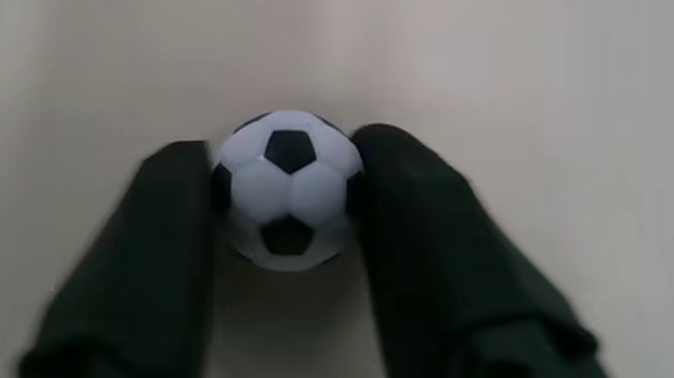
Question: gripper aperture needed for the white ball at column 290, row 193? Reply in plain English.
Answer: I'd estimate 1.6 cm.

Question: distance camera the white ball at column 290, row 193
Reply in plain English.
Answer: That's 8.3 cm.

